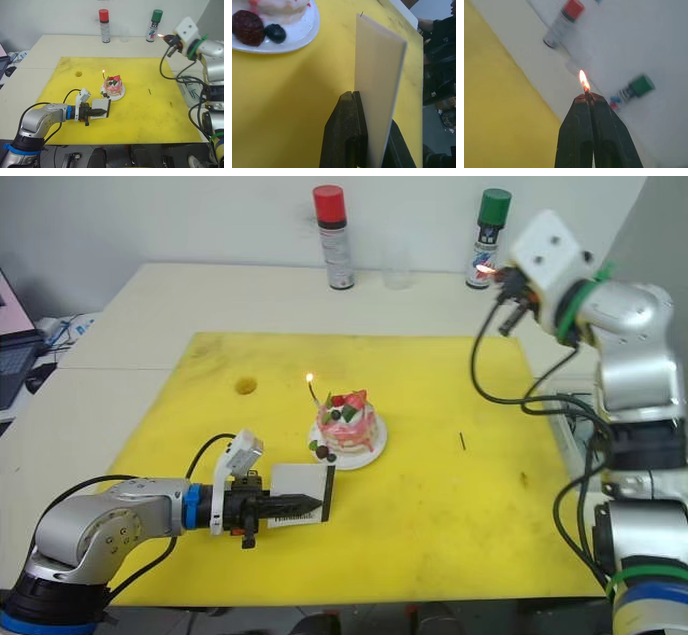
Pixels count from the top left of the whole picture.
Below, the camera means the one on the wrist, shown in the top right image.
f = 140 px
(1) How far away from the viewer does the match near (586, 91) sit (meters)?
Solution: ~0.098m
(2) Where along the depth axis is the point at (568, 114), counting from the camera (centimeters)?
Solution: ~7.2cm
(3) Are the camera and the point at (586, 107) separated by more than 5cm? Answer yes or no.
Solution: yes
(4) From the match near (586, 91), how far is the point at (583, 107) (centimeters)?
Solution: ~2.5cm
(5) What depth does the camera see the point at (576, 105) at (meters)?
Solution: ~0.077m
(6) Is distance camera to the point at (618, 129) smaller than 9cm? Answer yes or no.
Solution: yes
